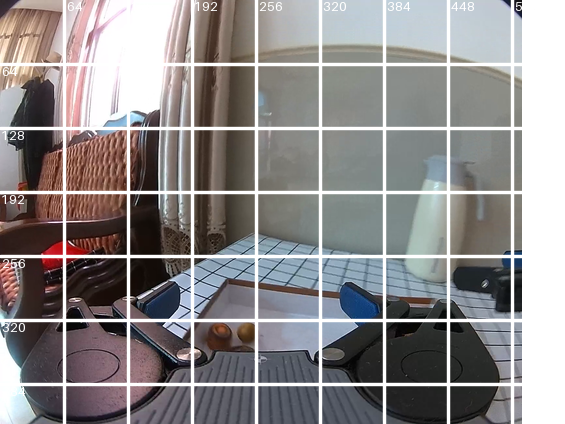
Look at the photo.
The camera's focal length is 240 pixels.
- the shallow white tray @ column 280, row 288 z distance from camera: 34.0 centimetres
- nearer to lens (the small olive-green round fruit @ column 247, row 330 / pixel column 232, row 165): the small olive-green round fruit @ column 247, row 330
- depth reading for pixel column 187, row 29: 53.4 centimetres
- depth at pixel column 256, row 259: 54.3 centimetres
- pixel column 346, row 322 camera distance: 32.2 centimetres
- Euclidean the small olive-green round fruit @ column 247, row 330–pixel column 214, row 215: 45.7 centimetres
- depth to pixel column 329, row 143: 58.9 centimetres
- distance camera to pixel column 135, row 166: 70.7 centimetres
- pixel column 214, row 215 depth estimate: 68.8 centimetres
